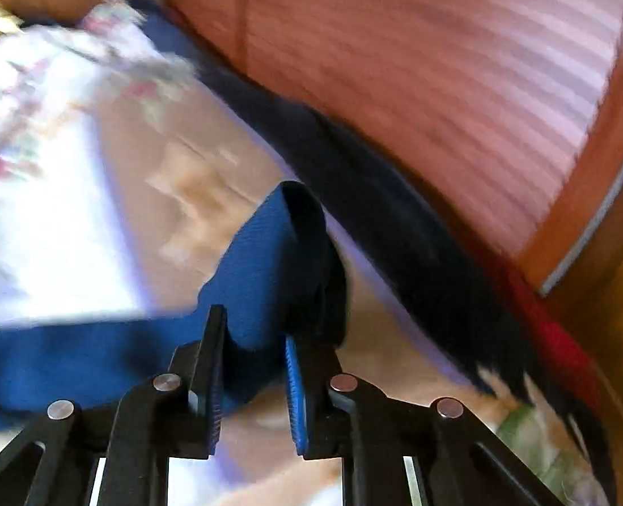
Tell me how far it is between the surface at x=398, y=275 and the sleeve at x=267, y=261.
About 7.6 inches.
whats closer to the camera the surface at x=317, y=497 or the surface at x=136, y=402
The surface at x=136, y=402 is closer.
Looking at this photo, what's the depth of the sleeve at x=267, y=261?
Its depth is about 4.4 inches.
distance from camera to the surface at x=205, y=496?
The surface at x=205, y=496 sits about 6.8 inches away.
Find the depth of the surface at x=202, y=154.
It's about 13.7 inches away.
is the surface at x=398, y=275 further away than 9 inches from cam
yes
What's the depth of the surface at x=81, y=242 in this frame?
Depth: 11.6 inches.
